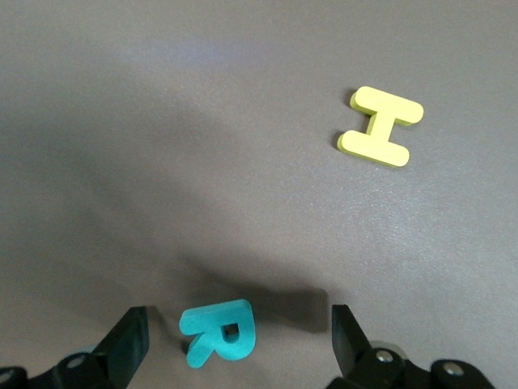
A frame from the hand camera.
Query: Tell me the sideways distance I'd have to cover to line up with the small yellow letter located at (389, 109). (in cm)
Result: right 6.8
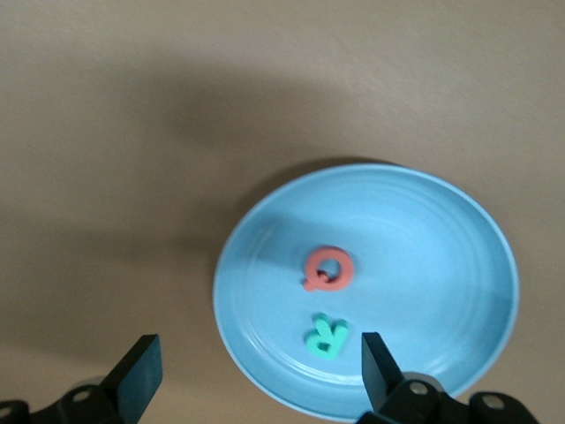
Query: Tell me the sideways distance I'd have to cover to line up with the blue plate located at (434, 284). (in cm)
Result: right 11.6
